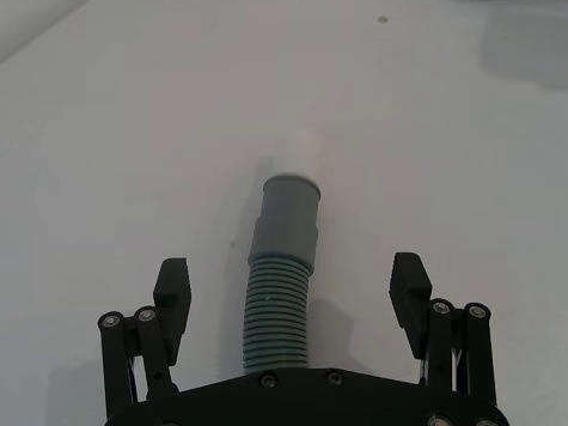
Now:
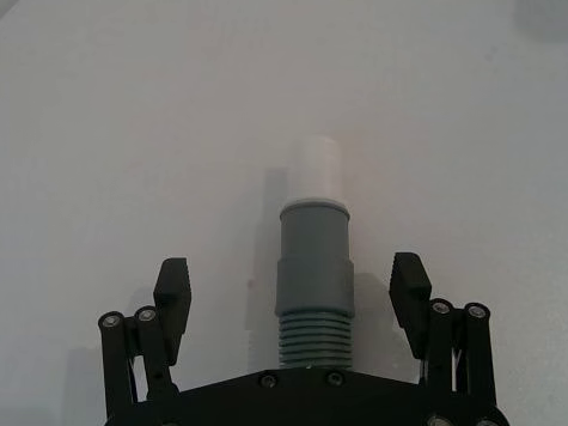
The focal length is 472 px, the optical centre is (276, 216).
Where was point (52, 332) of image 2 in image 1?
[57, 270]
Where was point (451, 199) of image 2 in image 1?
[410, 197]
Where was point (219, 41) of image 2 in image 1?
[233, 56]
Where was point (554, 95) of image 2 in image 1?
[509, 123]
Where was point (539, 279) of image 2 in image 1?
[477, 268]
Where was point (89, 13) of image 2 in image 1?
[129, 25]
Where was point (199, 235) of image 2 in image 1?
[192, 206]
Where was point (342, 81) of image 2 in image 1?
[331, 97]
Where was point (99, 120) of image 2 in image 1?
[125, 108]
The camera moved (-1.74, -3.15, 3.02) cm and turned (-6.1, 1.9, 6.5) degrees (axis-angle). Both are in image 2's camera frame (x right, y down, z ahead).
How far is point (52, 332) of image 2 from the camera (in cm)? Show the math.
In image 1: (57, 270)
Lens distortion: small
Corrected for the turn = (57, 270) rotated by (6.1, -1.9, -6.5) degrees = (45, 246)
Parallax in y = 246 - 332 = -86 px
Pixels from centre = 246 - 216 = 30 px
Depth = (focal length × move down - pixels from centre × move ahead) / parallax = (472 × (-3.15) - 30 × 3.02) / (-86) = (-1486.8 - 90.6) / (-86) = -1577.4 / (-86) = 18.3 cm
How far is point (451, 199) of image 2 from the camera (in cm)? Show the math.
In image 1: (410, 197)
Lens distortion: small
Corrected for the turn = (410, 197) rotated by (6.1, -1.9, -6.5) degrees = (389, 132)
Parallax in y = 132 - 199 = -67 px
Pixels from centre = 132 - 216 = -84 px
Depth = (focal length × move down - pixels from centre × move ahead) / parallax = (472 × (-3.15) - (-84) × 3.02) / (-67) = (-1486.8 - (-253.68)) / (-67) = -1233.12 / (-67) = 18.4 cm
